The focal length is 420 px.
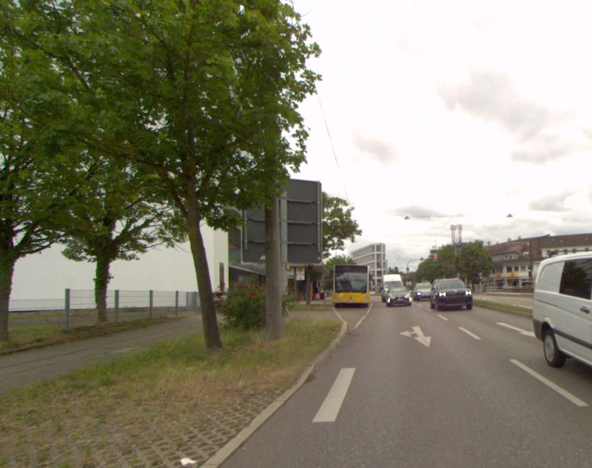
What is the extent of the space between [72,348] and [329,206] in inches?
698

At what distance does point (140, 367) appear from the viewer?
8575 mm

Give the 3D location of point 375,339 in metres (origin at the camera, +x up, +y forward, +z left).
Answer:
(-3.07, 12.07, -2.34)

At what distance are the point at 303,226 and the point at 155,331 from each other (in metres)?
6.09

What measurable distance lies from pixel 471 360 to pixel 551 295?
2541 mm

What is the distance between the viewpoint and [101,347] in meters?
12.5

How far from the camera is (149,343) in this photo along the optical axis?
12941 mm

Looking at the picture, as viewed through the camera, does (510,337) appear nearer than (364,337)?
Yes

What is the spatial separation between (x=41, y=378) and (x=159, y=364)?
1837 millimetres

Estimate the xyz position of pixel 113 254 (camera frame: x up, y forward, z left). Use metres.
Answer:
(-0.86, 17.80, 6.15)

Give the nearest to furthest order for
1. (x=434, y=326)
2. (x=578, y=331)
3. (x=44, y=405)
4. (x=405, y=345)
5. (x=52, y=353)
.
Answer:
(x=578, y=331) → (x=44, y=405) → (x=405, y=345) → (x=52, y=353) → (x=434, y=326)

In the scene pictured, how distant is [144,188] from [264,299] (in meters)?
4.28

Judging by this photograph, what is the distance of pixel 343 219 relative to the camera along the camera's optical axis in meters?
26.5

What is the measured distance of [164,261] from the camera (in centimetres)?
3170

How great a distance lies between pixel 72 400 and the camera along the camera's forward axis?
690 cm

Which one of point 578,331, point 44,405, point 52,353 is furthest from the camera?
point 52,353

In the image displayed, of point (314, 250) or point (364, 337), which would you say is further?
point (314, 250)

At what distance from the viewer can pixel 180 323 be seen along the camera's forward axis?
61.7 ft

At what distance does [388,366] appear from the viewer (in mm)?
8098

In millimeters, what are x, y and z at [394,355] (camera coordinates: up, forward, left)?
(-2753, 9315, -2255)

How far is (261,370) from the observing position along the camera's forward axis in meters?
8.04

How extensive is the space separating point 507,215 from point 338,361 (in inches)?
1184

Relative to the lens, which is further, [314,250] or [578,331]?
[314,250]
